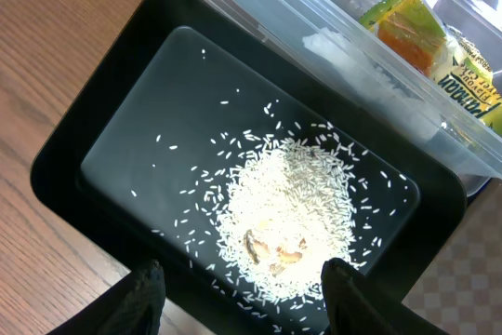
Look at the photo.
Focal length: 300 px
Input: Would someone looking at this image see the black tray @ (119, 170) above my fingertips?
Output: yes
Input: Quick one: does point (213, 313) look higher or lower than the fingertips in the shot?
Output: lower
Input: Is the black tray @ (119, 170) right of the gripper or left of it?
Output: left
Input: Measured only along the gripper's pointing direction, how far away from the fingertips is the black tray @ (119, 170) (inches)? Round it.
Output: 6 in
